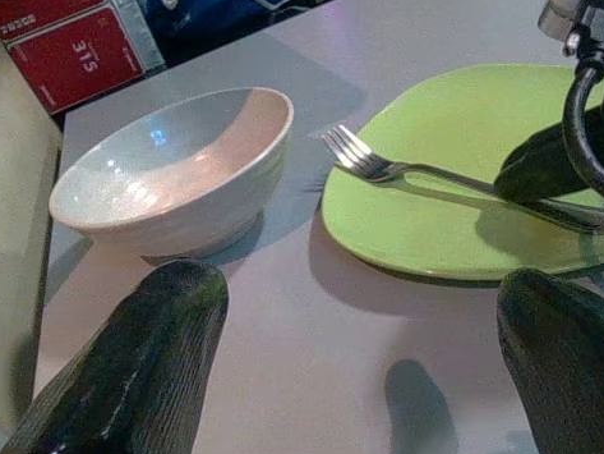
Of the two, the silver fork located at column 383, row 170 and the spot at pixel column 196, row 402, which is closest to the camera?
spot at pixel column 196, row 402
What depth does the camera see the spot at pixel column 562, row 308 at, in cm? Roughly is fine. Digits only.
8
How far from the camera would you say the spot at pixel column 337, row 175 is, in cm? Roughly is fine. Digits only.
34
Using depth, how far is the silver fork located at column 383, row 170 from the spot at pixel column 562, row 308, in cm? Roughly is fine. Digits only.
26
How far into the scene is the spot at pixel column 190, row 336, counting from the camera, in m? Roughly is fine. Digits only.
0.08
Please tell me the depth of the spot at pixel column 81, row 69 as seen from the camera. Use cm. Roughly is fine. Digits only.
74
